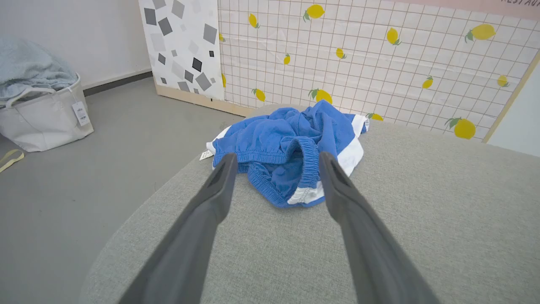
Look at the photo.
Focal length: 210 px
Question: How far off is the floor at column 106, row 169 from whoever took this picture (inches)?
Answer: 33.8 inches

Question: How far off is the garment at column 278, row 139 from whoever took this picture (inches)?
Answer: 11.7 inches

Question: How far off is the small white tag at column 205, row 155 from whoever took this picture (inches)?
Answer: 13.8 inches

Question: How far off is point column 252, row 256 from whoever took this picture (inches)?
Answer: 8.0 inches

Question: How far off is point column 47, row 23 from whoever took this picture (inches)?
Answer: 43.6 inches

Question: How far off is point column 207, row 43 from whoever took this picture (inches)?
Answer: 43.2 inches

